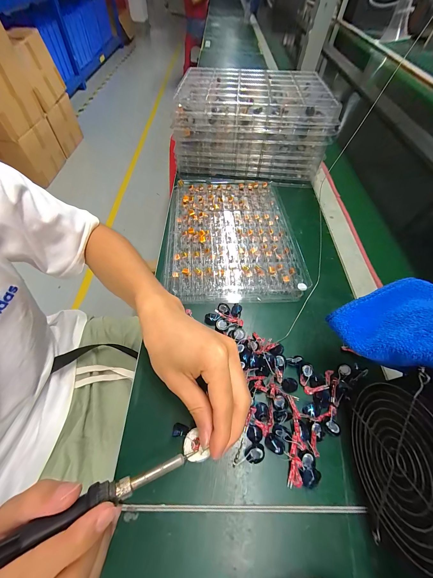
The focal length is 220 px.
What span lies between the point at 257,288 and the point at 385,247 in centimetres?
42.0

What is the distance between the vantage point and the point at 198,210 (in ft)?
1.294

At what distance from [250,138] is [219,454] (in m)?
0.480

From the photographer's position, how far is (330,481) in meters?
0.211

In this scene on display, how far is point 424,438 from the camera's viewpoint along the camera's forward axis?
0.512 ft

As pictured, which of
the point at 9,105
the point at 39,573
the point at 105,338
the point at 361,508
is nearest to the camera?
the point at 39,573

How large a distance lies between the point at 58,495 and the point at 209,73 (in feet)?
2.322

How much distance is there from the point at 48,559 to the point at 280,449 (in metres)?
0.183

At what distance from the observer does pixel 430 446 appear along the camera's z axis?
0.151m

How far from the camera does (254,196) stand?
0.426 meters

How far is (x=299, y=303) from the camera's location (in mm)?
310

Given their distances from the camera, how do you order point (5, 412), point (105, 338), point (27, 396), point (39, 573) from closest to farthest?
1. point (39, 573)
2. point (5, 412)
3. point (27, 396)
4. point (105, 338)

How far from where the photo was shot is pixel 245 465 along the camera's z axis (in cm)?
21.7

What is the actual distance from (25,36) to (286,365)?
8.292 ft

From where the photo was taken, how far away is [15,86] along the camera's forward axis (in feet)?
4.612

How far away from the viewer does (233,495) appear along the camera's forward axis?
203mm

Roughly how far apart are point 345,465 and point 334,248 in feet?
1.000

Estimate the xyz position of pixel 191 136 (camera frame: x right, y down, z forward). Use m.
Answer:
(-0.048, -0.292, 0.423)

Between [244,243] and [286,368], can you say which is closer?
[286,368]

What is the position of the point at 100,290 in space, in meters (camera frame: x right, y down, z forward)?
(-0.599, 0.006, 1.139)

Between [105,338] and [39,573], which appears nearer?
[39,573]

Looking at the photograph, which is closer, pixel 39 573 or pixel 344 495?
pixel 39 573

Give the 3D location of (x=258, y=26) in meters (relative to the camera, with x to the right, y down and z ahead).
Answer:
(0.277, -1.716, 1.443)
